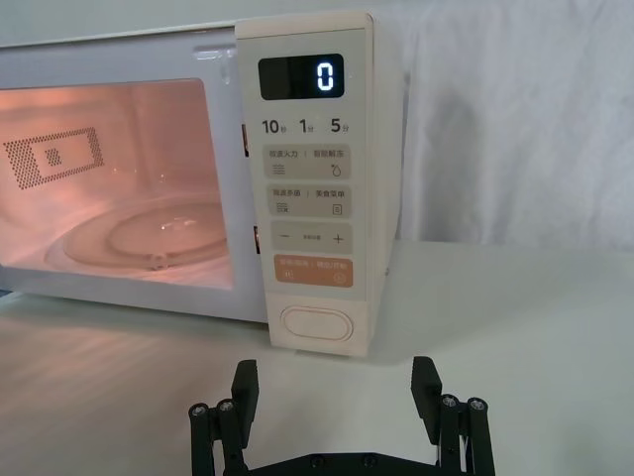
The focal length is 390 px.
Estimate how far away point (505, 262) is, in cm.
46.9
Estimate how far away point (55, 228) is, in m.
0.49
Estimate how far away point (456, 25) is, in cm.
49.9
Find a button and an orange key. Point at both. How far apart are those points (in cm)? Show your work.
Button: at (317, 323), depth ~ 30.5 cm
Orange key: at (314, 271), depth ~ 28.5 cm
Gap across the image ~ 4.3 cm
Depth gap = 30.5 - 28.5 = 2.0 cm
Distance = sqrt(gap across the image**2 + depth gap**2) = sqrt(4.3**2 + 2.0**2) = 4.7 cm
